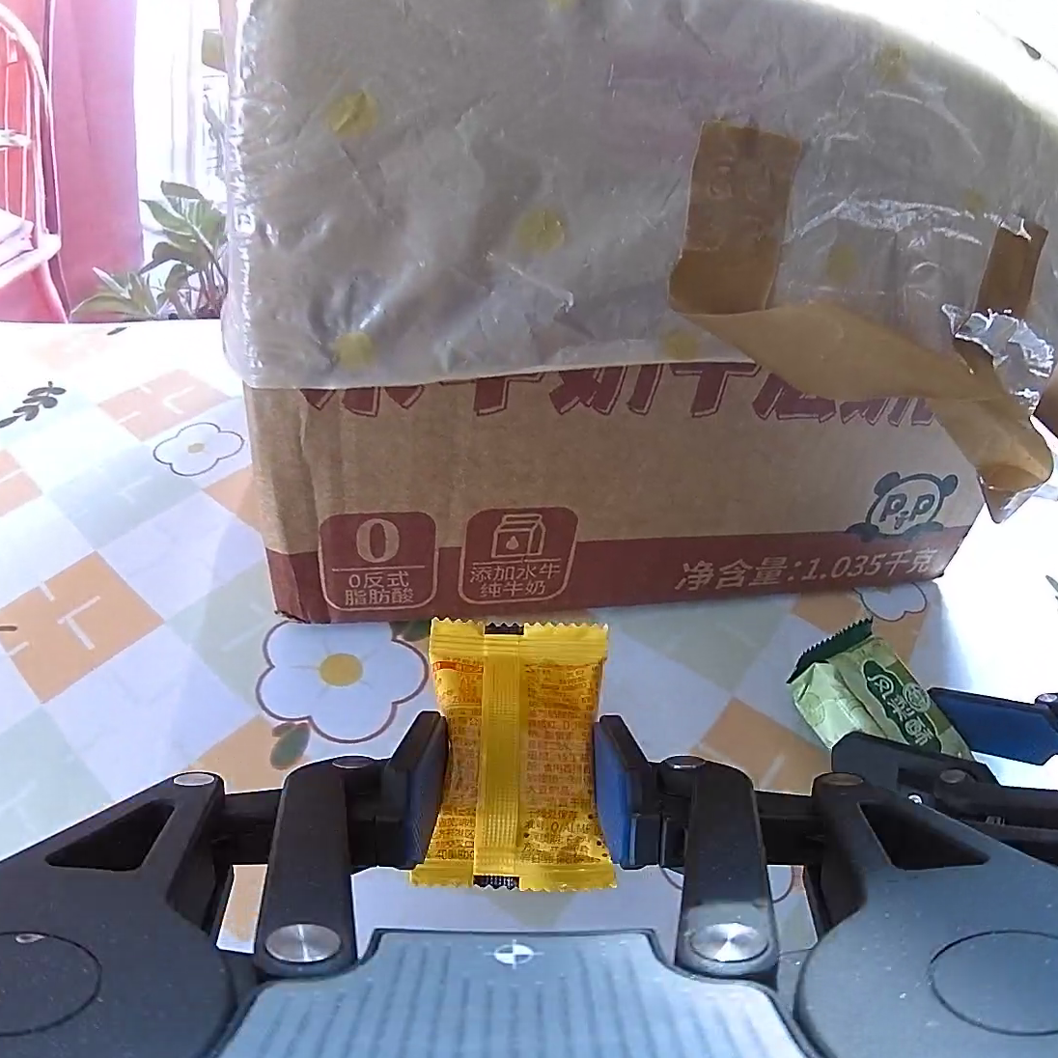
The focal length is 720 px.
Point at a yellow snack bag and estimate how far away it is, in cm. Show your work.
Position in the image: (515, 698)
Edge pixels: (512, 883), (521, 628)
Size in the image = sqrt((521 - 512)**2 + (883 - 628)**2) = 255 px
Actual size ~ 5.3 cm
Distance = focal length * actual size / size in the image = 720 * 5.3 / 255 = 15.0 cm
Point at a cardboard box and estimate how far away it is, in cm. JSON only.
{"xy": [637, 485], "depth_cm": 22.1}
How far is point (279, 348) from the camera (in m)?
0.166
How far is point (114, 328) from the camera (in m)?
0.395
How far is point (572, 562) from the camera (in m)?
0.239
